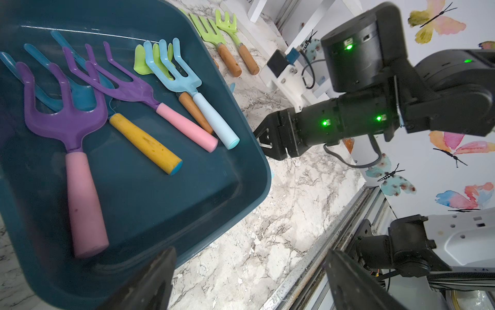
Prompt: Relative to the gripper, how far over to the left or right is the pink handle at (90, 239)?
(a) 15 cm right (b) 15 cm left
Response: b

Prompt: Distance the end effector must still advance to come level with the dark teal storage box at (162, 210)?
(a) 11 cm (b) 7 cm
Response: a

Prompt: lateral offset of the dark teal storage box at (162, 210) from the gripper fingers?
(a) 11 cm left (b) 11 cm right
Response: a

